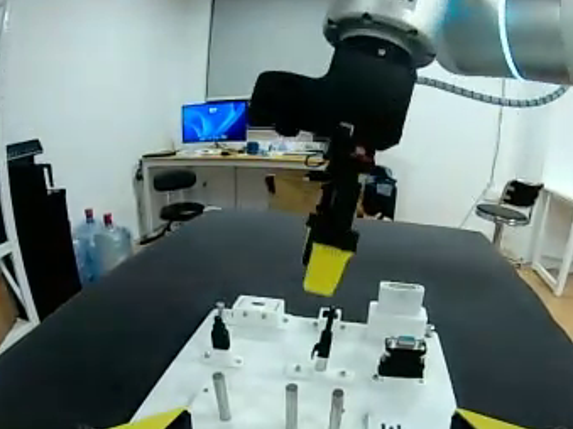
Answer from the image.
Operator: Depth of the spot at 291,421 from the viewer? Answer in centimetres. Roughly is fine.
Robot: 21 centimetres
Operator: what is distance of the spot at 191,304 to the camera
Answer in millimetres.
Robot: 424 millimetres
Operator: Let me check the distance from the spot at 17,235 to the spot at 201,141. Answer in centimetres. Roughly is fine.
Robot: 198 centimetres
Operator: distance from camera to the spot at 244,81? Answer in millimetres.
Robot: 3293 millimetres
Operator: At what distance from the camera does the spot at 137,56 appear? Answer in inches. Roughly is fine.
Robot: 98 inches
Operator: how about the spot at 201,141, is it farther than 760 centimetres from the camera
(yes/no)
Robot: no
